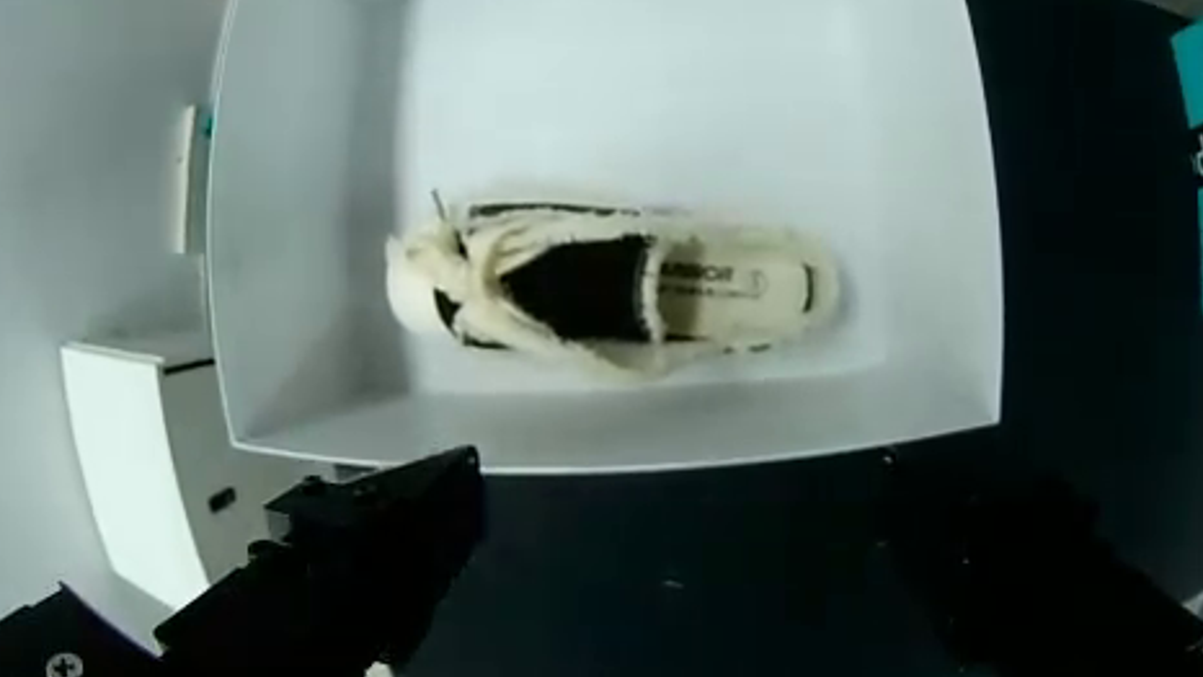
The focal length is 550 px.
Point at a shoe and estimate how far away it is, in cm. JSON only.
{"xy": [628, 293], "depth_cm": 27.7}
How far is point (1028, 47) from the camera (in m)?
0.343
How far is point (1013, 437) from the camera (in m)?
0.345
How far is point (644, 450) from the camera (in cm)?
22.7
